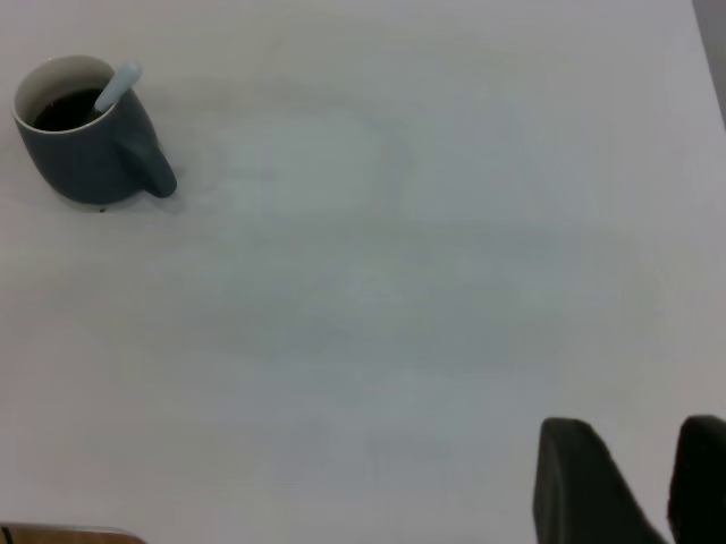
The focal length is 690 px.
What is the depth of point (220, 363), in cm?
50.0
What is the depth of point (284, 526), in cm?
44.7
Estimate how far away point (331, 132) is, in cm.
60.9
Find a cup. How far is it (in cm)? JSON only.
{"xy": [85, 160], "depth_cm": 51.0}
